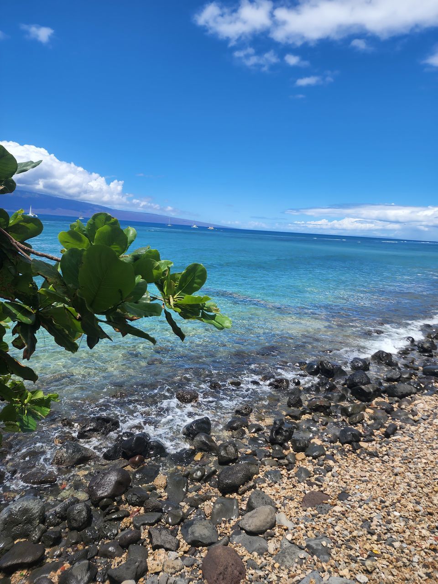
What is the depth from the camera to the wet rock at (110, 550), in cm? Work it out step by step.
Edges: (98, 550), (123, 550)
Real size across the view ≈ 30.6 cm
Apparent size = 123 - 98 = 25 px
Focal length ≈ 330 px
Distance = focal length · real size / apparent size = 330 · 30.6 / 25 = 403.9 cm
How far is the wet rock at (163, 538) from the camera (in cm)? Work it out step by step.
Edges: (150, 540), (178, 540)
Real size across the view ≈ 35.4 cm
Apparent size = 178 - 150 = 28 px
Distance = focal length · real size / apparent size = 330 · 35.4 / 28 = 417.2 cm
